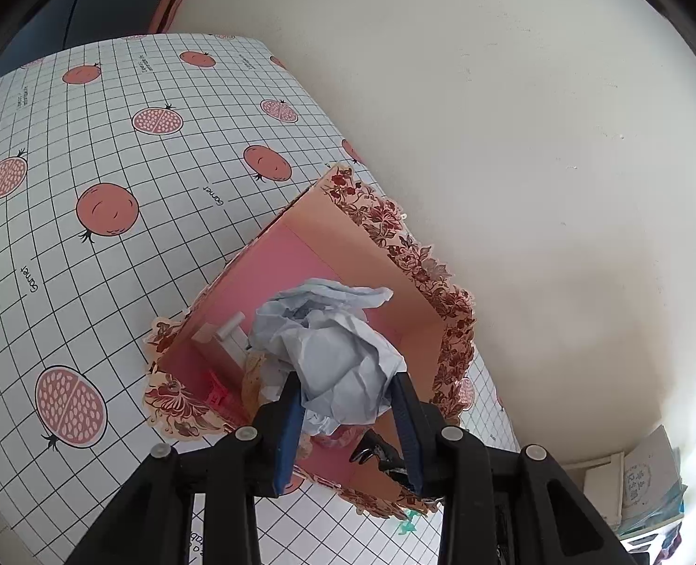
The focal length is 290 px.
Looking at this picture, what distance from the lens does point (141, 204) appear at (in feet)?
0.75

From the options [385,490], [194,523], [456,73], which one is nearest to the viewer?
[194,523]

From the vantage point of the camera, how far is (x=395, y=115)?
1.637 ft

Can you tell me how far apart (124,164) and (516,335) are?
2.352 feet

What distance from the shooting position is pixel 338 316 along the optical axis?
0.366 ft

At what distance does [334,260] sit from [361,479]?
252mm

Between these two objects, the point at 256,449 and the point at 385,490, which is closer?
the point at 256,449

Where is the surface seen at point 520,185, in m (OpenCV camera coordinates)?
(0.303, -0.178, 0.423)

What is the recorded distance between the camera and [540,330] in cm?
49.2

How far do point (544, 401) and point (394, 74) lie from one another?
0.79 meters

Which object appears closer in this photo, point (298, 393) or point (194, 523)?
point (298, 393)

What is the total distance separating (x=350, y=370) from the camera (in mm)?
107

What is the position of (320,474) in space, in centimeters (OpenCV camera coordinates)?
(-2.8, 19.0, 24.0)

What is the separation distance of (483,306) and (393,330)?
0.28 metres

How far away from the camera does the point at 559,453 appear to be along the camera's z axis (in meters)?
0.53

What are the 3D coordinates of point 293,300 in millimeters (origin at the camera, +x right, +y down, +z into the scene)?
(-25, 8, 132)

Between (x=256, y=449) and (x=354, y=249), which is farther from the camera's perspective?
(x=354, y=249)

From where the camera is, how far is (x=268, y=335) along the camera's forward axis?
123mm

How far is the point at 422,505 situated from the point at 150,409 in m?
0.21

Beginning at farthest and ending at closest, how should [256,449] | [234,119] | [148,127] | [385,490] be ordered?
[234,119] > [148,127] > [385,490] > [256,449]

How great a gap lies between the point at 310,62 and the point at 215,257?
22.30 inches

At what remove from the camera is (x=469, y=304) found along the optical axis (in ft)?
1.03

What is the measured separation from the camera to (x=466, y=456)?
0.06 metres
